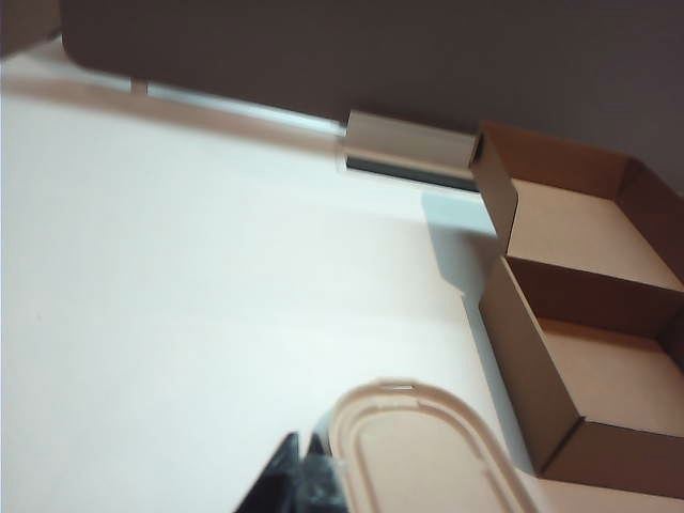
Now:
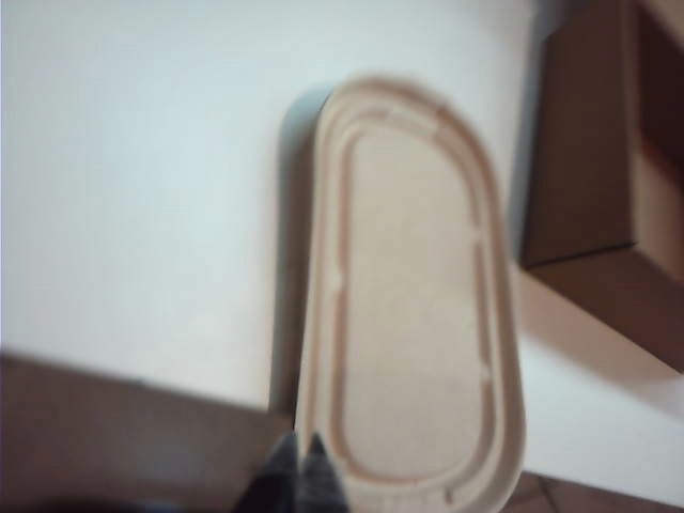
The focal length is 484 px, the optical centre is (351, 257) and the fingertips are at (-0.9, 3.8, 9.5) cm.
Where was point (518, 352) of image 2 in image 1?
out of view
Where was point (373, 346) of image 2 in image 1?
out of view
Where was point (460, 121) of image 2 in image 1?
[429, 389]
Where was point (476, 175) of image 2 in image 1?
[462, 420]
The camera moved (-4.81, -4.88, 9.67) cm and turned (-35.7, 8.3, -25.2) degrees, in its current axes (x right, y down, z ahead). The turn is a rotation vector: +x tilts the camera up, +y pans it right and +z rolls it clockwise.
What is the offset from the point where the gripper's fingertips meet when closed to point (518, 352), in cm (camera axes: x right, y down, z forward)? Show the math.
Match in image 1: out of view, so can't triangulate
Depth by eye ~ 24.4 cm
Right of the camera = (x - centre x) * depth / focal length = (518 - 351) * 24.4 / 484 = 8.4 cm
Down from the camera = (y - centre y) * depth / focal length = (352 - 257) * 24.4 / 484 = 4.8 cm
Offset = (right, down, depth) - fingertips = (8.4, 4.8, 24.4) - (-0.9, 3.8, 9.5) = (9.3, 1.0, 14.9) cm
Between the fingers? no
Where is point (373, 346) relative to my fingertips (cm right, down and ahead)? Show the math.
Match in image 1: out of view, so can't triangulate
Depth by eye ~ 20.2 cm
Right of the camera = (x - centre x) * depth / focal length = (373 - 351) * 20.2 / 484 = 0.9 cm
Down from the camera = (y - centre y) * depth / focal length = (346 - 257) * 20.2 / 484 = 3.7 cm
Offset = (right, down, depth) - fingertips = (0.9, 3.7, 20.2) - (-0.9, 3.8, 9.5) = (1.8, -0.1, 10.7) cm
Between the fingers? no
